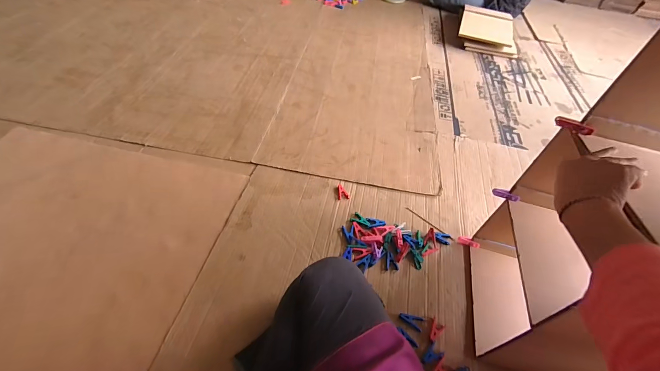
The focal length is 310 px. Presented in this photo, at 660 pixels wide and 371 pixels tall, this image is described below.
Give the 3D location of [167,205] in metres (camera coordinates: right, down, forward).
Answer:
(-0.416, 0.051, 0.803)

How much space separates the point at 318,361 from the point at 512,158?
92.0 centimetres

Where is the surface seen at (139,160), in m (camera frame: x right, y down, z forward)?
(-0.552, -0.073, 0.909)

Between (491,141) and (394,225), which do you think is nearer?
(394,225)

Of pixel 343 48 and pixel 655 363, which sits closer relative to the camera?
pixel 655 363

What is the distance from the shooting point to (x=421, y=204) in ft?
2.947

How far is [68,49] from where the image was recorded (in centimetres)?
121.6

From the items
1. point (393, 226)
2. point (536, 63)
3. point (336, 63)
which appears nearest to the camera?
point (393, 226)

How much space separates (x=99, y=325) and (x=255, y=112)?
748mm

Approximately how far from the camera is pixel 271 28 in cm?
150.4

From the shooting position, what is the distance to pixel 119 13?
145.2 cm

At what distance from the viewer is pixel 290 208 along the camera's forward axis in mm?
850

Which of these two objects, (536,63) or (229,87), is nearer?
(229,87)

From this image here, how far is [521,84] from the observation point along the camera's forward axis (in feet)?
4.425

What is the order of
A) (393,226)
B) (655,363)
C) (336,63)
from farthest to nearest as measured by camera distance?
(336,63) > (393,226) > (655,363)

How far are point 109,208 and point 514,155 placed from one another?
1211 millimetres

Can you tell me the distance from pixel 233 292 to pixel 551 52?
181.8 centimetres

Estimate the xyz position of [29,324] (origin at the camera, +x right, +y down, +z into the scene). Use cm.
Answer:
(-53.4, 24.7, 55.7)

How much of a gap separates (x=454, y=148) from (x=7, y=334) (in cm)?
118.0

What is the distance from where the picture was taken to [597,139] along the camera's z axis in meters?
0.481

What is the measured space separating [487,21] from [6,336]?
6.406 ft

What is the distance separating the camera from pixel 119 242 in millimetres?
719

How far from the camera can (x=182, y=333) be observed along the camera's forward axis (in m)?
0.621
